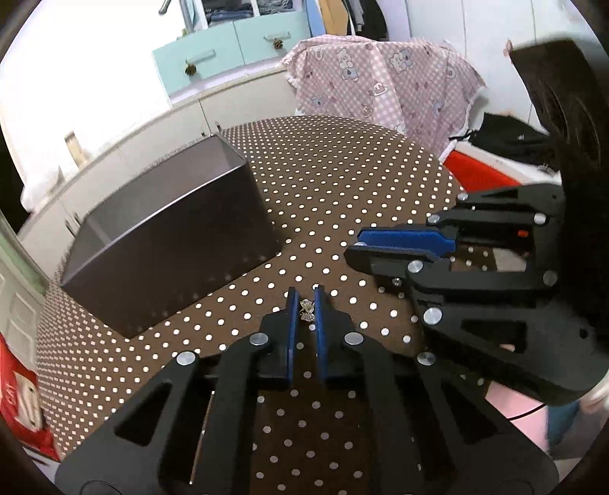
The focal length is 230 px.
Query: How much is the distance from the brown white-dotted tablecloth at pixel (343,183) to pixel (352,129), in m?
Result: 0.125 metres
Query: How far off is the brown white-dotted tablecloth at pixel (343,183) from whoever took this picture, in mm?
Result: 201 millimetres
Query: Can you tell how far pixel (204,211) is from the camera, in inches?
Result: 4.4 inches
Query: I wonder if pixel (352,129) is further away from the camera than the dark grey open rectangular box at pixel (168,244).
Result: yes
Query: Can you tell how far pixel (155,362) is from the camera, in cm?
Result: 10.9 centimetres
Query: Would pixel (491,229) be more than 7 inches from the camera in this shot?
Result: no
